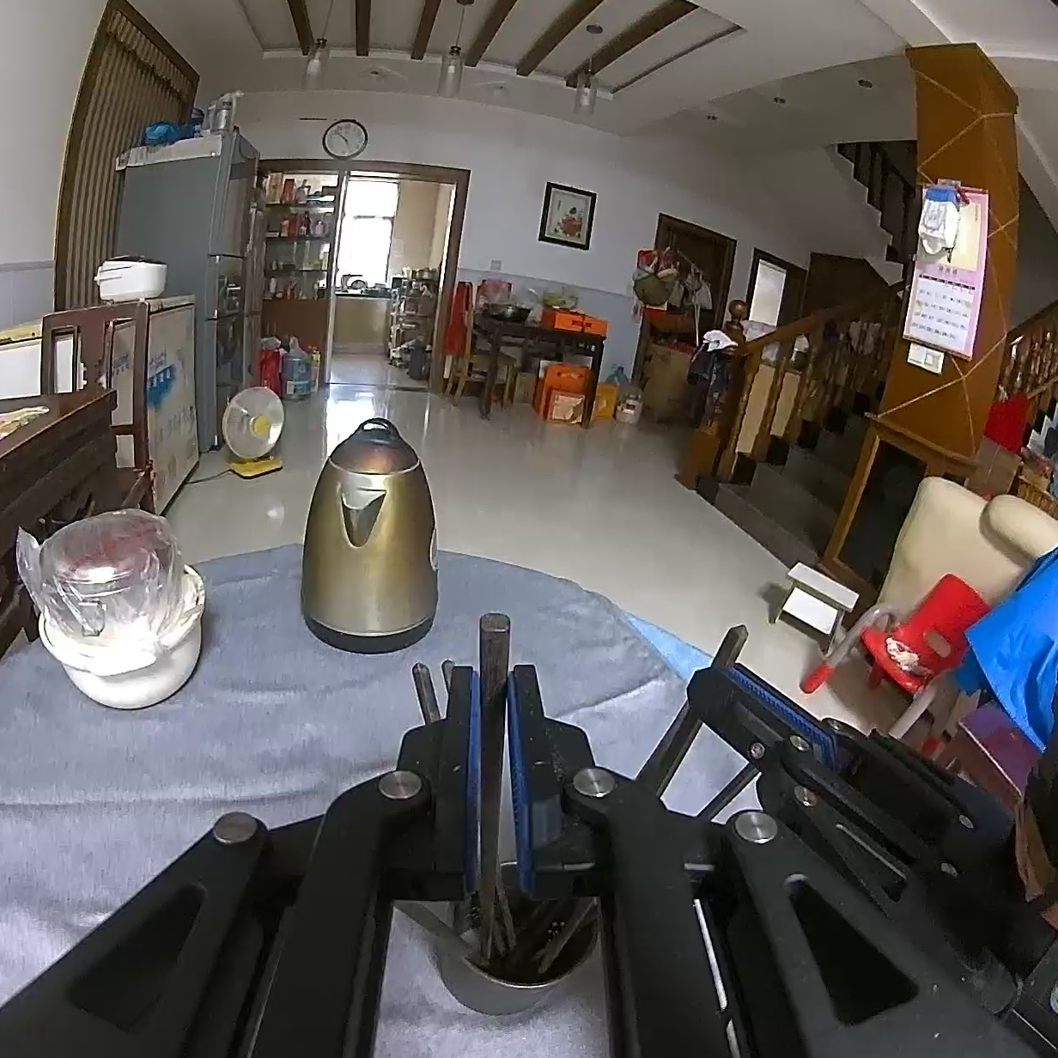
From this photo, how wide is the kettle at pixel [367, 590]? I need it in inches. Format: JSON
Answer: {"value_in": 5.4}
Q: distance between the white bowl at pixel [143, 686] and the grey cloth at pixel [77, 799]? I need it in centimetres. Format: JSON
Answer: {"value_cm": 12.9}
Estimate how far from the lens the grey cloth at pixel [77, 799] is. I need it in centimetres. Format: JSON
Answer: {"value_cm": 30.9}
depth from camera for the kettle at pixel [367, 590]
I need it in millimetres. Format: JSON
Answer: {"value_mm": 526}
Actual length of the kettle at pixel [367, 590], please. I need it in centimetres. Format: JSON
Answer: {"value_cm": 24.4}
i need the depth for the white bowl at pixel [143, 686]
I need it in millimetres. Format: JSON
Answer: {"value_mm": 402}
